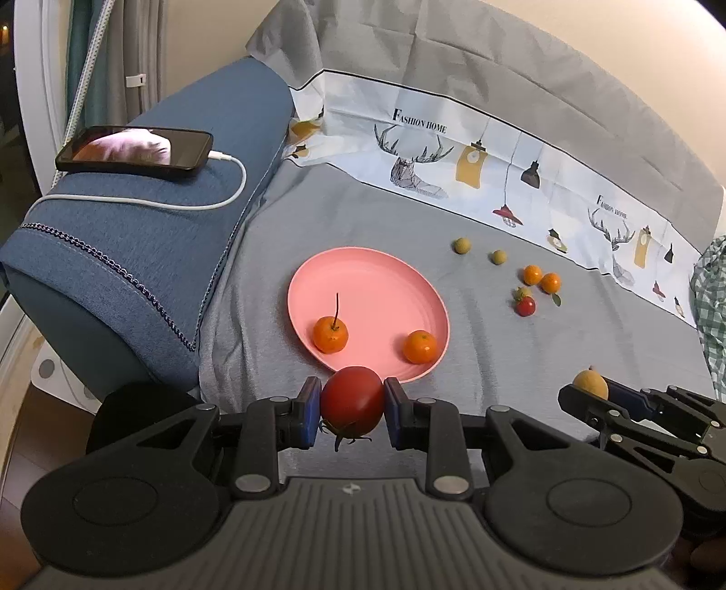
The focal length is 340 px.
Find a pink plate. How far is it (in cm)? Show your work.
Location: (363, 282)
Edges: (286, 299), (449, 325)
Size in pixels = sqrt((449 - 286)^2 + (325 - 299)^2) = 165 px
True size ≈ 20.2 cm
Depth = focal length * true size / size in pixels = 340 * 20.2 / 165 = 41.6 cm
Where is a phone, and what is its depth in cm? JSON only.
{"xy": [136, 146], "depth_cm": 25.1}
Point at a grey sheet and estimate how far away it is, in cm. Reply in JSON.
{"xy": [500, 362], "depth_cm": 42.3}
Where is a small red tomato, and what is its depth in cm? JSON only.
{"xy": [525, 305], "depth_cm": 49.0}
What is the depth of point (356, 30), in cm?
53.4
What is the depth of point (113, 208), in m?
0.21
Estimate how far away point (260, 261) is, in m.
0.40
